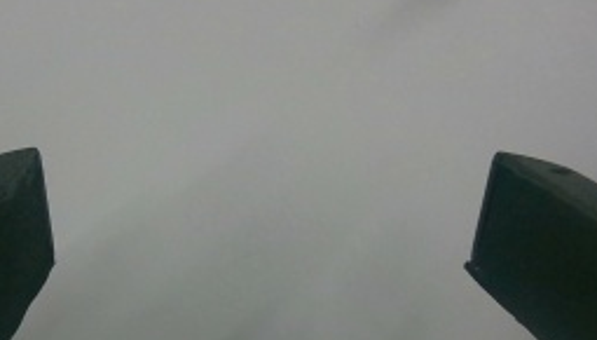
Checking: how far is the surface at [218, 172] from my camera right now in inches? Roughly is fine.
7in.

Which of these two is further from the camera: the surface at [553, 66], the surface at [275, 266]?
The surface at [553, 66] is further.

What's the camera's distance to the surface at [314, 8] in inches? Roughly is fine.
Looks like 9in.

As seen in the photo, which lies farther from the camera: the surface at [19, 24] or the surface at [101, 268]?
That's the surface at [19, 24].

Between the surface at [314, 8] and the surface at [553, 66], how far is it in inches? Roughly is fine.
It's about 4in.

distance from camera to the surface at [532, 186] in inches? Roughly is fine.
4in, roughly.

What distance separates the surface at [19, 24] from the surface at [275, 266] in inches? Roughly is fine.
Somewhere around 6in.

